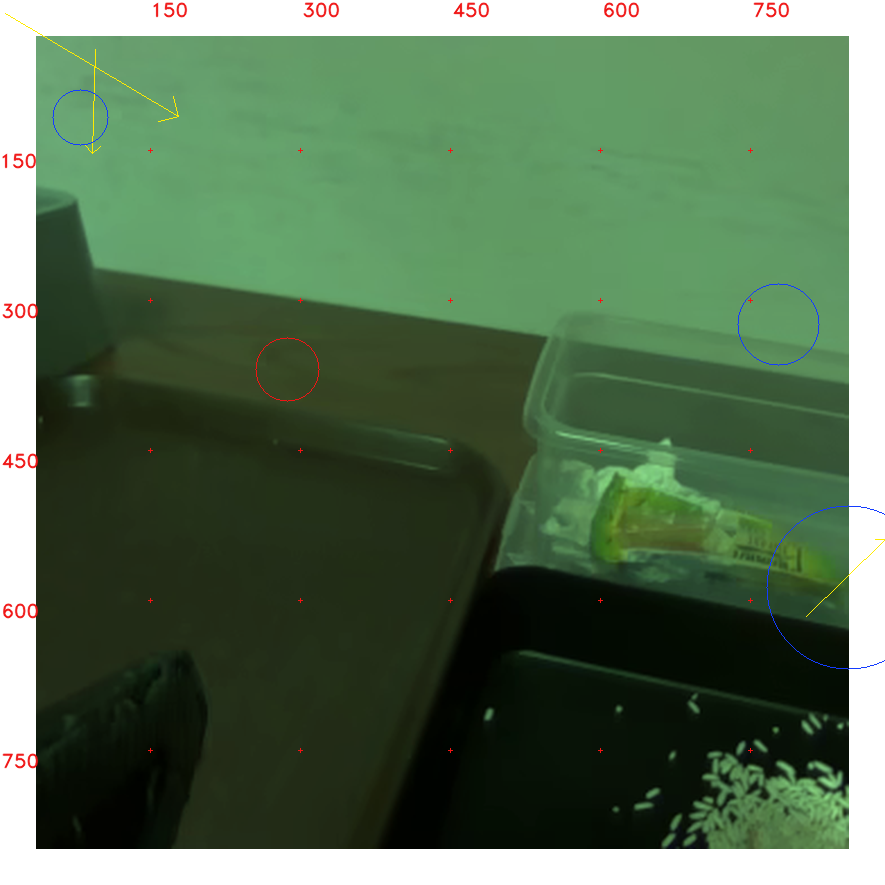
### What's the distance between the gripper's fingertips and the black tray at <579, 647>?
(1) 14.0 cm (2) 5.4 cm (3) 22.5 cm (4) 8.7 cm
3

